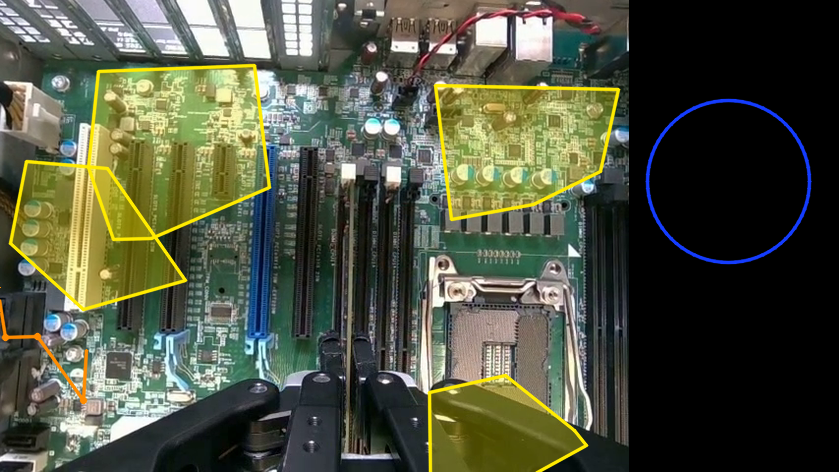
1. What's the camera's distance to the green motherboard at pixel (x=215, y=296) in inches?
Around 7.4 inches
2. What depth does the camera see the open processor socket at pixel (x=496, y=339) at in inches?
Around 7.3 inches
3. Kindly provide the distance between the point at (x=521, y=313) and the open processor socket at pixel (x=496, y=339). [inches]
Around 0.7 inches
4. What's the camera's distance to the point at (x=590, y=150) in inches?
Around 7.7 inches
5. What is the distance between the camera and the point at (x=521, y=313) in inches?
Around 7.4 inches
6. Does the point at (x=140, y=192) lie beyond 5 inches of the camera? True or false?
True
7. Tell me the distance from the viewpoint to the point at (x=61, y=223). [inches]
Around 7.3 inches
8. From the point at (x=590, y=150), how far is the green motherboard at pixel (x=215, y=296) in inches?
Around 8.0 inches
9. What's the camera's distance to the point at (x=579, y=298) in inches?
Around 7.5 inches
